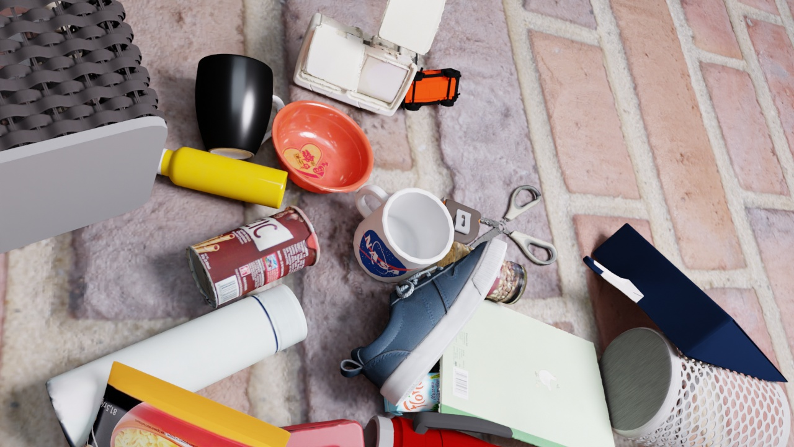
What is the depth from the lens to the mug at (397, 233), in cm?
67.9
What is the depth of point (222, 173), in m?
0.601
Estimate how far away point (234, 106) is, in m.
0.614
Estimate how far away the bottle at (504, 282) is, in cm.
73.3
